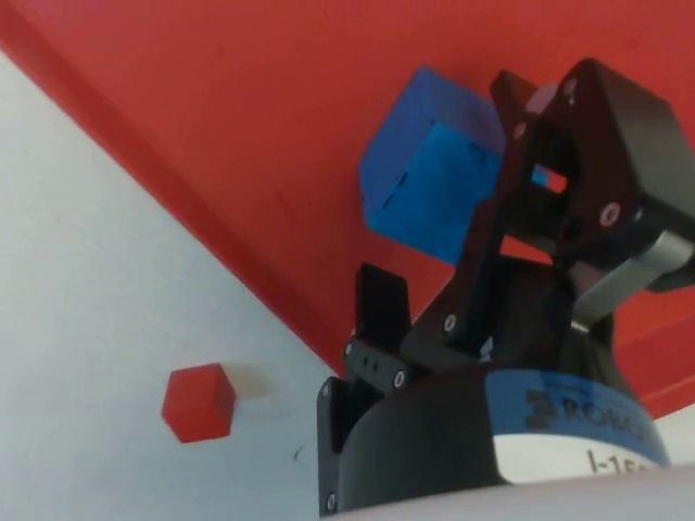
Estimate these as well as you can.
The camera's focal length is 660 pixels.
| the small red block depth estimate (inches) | 13.7 |
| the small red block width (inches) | 1.6 |
